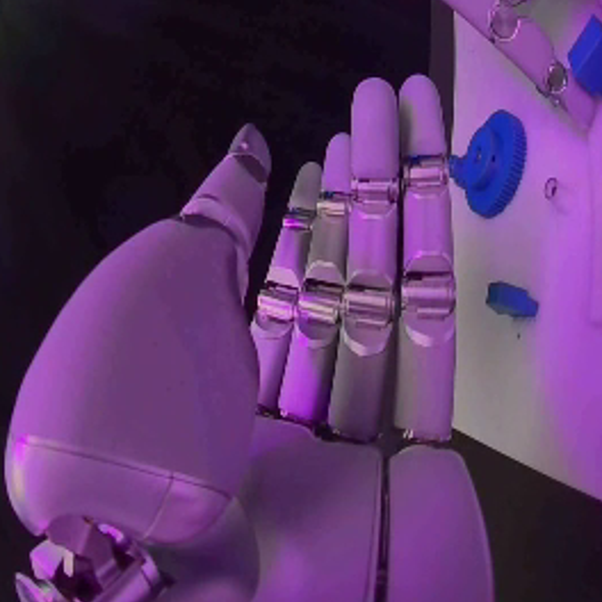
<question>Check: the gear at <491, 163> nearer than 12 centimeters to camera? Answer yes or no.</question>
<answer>No</answer>
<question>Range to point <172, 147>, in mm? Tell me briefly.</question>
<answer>The z-distance from the camera to point <172, 147> is 588 millimeters.</answer>
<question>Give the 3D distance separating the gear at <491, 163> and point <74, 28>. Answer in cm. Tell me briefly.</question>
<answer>Between the gear at <491, 163> and point <74, 28>, the distance is 102.0 centimeters.</answer>
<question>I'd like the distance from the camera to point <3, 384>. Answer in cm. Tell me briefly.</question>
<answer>The distance between the lens and point <3, 384> is 53.5 centimeters.</answer>
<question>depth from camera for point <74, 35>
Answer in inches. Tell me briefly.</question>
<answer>The camera is separated from point <74, 35> by 22.5 inches.</answer>
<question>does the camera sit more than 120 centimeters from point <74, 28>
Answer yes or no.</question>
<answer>No</answer>
